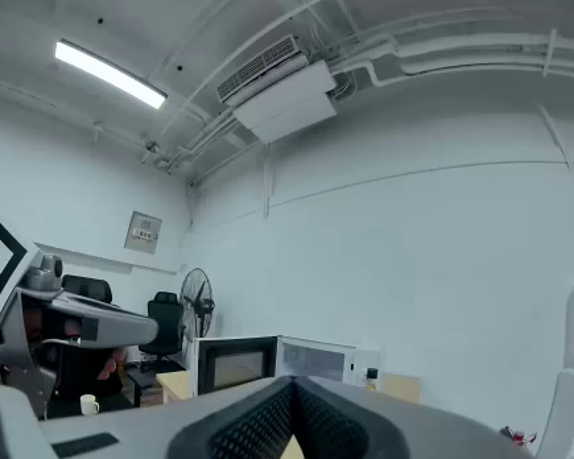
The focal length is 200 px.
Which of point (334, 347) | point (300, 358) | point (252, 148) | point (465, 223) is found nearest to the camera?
point (334, 347)

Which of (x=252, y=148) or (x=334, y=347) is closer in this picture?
(x=334, y=347)

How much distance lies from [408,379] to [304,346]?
75.4 centimetres

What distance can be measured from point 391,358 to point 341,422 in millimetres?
1308

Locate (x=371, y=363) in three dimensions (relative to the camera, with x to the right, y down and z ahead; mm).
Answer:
(269, 414, 504)

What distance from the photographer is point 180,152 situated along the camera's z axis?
272.2 centimetres

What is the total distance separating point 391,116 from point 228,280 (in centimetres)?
230.5

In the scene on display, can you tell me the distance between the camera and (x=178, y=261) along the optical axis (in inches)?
114.64

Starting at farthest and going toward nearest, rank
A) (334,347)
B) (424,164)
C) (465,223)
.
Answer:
(424,164)
(465,223)
(334,347)

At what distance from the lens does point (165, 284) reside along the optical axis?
2675 millimetres

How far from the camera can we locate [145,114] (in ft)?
7.228

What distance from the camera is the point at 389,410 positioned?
0.167 feet

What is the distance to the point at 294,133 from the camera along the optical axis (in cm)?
238.7

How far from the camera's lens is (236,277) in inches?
80.66

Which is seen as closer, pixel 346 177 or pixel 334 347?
pixel 334 347

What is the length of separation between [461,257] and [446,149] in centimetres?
84.7

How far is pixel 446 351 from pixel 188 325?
2.722 m

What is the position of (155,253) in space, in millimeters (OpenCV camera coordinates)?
(-1937, 283, 2653)

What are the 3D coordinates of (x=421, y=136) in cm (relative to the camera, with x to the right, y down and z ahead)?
(106.3, -80.6, 142.3)

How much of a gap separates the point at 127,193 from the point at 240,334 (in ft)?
8.324

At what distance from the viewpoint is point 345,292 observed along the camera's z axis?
1.320m

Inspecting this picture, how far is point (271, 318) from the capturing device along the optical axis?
1.607 meters
